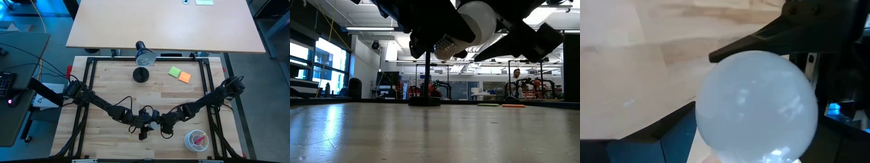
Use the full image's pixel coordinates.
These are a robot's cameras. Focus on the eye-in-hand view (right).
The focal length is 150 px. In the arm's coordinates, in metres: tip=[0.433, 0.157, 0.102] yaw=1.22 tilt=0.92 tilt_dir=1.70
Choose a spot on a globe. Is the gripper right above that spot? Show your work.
Globe: at (756, 106)
Going straight down, the gripper lands at: (669, 98)
Error right in the image ≈ -0.034 m (measured in the arm's xy plane; from this camera angle, the point appears right of the landing spot)
Error up in the image ≈ 0.007 m (measured in the arm's xy plane; from this camera angle, the point appears below the landing spot)
Image right, in the arm's axes = (cos(yaw), sin(yaw)) = (cos(1.22), sin(1.22)) = (0.344, 0.939)
Image up, in the arm's axes = (-sin(yaw), cos(yaw)) = (-0.939, 0.344)
Move = error right × image right + error up × image up = -0.034 × (0.344, 0.939) + 0.007 × (-0.939, 0.344) = (-0.018, -0.030) m
Target = tip + move = (0.433, 0.157) + (-0.018, -0.030) = (0.415, 0.127) m
Length of the move = √((-0.018)² + (-0.030)²) = 0.035 m
Lined up (within 0.02 m)? 0.035 ≥ 0.02, so no
